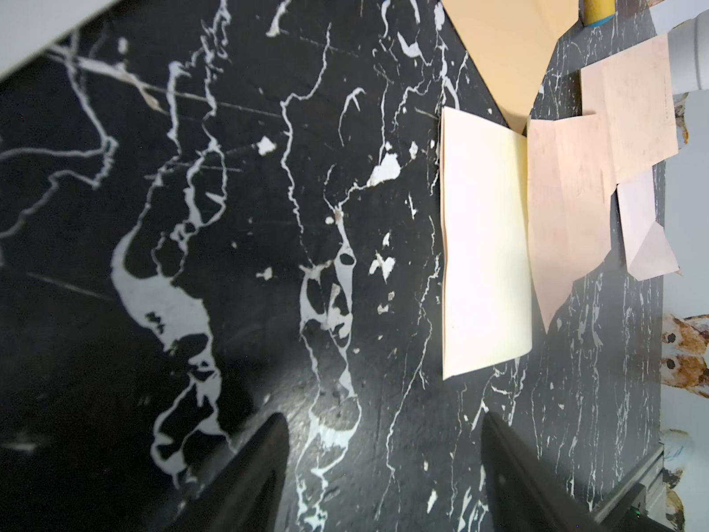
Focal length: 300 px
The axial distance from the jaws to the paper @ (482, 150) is 13.7 cm.
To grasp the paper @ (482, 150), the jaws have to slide right.
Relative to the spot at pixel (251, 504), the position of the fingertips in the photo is higher.
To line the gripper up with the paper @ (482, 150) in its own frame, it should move 6.2 cm to the right and 6.0 cm up.
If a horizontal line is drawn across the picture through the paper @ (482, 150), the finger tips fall below it.
